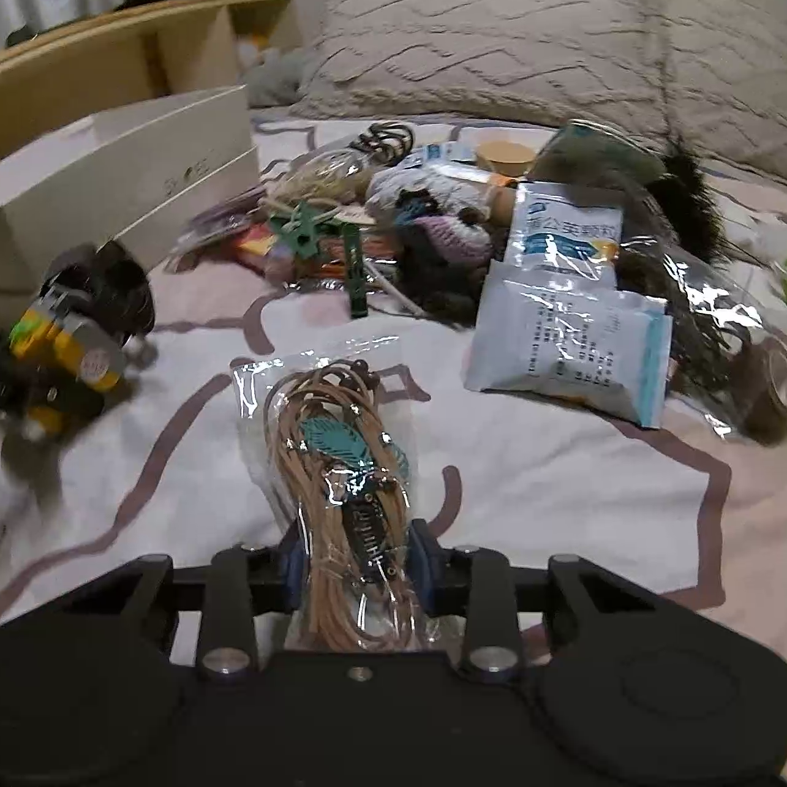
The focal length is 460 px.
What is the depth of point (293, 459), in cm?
14.9
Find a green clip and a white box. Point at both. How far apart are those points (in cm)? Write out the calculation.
Green clip: at (351, 232), depth ≈ 24.2 cm
White box: at (82, 182), depth ≈ 24.7 cm
Gap in the image plane ≈ 20.1 cm
Depth gap = 24.7 - 24.2 = 0.5 cm
Straight-line distance = sqrt(gap in the image plane^2 + depth gap^2) = sqrt(20.1^2 + 0.5^2) = 20.1 cm
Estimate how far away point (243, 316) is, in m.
0.267
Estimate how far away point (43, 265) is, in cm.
24.0
